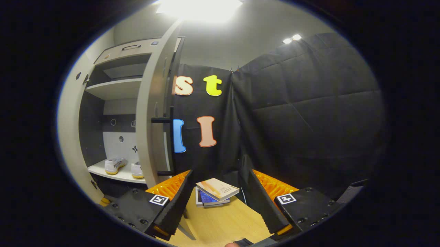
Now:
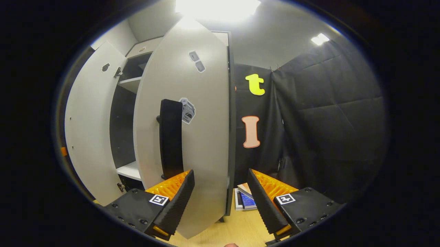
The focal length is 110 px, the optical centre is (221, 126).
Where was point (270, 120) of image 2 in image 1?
[227, 120]
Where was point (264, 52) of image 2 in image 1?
[227, 54]
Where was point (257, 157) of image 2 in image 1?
[215, 155]
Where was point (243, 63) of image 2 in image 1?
[204, 65]
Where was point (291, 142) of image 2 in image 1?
[248, 141]
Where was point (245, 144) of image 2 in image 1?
[201, 144]
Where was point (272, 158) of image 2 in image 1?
[230, 156]
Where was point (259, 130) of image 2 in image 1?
[215, 130]
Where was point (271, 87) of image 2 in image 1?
[229, 88]
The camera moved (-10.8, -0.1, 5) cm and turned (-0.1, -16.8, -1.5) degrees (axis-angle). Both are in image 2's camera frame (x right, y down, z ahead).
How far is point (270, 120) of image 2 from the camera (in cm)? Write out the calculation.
Match in image 1: (227, 120)
Lens distortion: small
Corrected for the turn = (227, 120) rotated by (0.1, 16.8, 1.5) degrees = (261, 120)
Disparity in x = 261 − 270 = -9 px, too small to triangulate
Depth ≈ 98.0 cm
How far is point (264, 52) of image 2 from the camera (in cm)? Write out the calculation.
Match in image 1: (227, 54)
Lens distortion: too large to triangulate
Depth ≈ 100.5 cm
